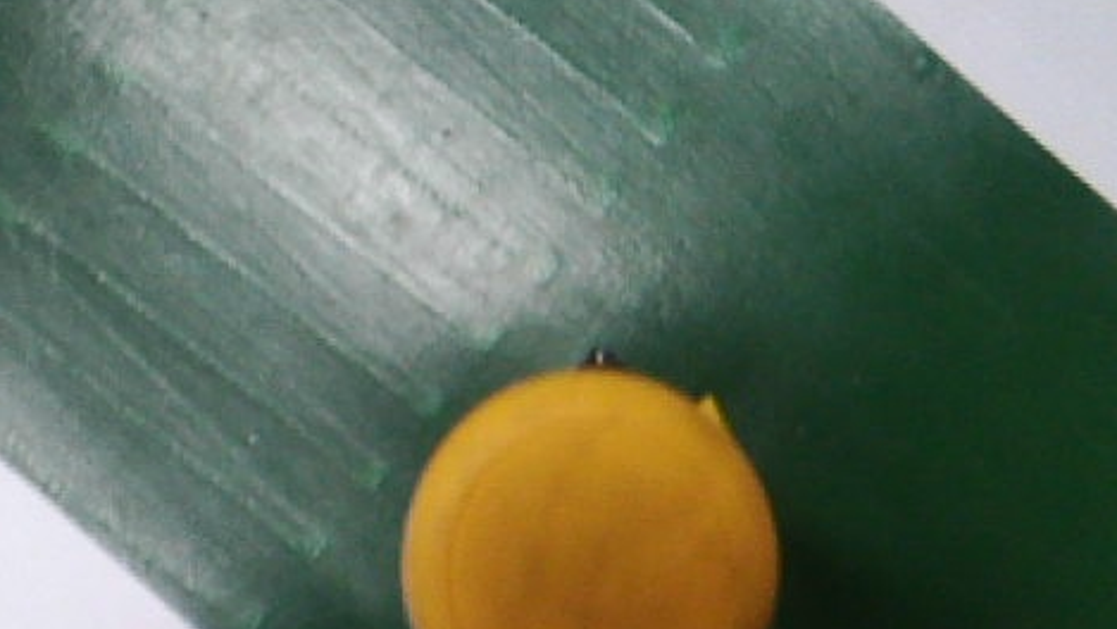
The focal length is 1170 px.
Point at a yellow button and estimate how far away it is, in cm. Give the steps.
Location: (591, 546)
Opposite edges: (412, 624), (769, 505)
Size in pixels = √((769 − 412)² + (624 − 505)²) = 376 px
Real size ≈ 4.0 cm
Distance = focal length × real size ÷ size in pixels = 1170 × 4.0 ÷ 376 = 12.4 cm
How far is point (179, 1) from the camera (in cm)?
19.0
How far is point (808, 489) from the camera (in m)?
0.189
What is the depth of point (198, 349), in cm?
19.2
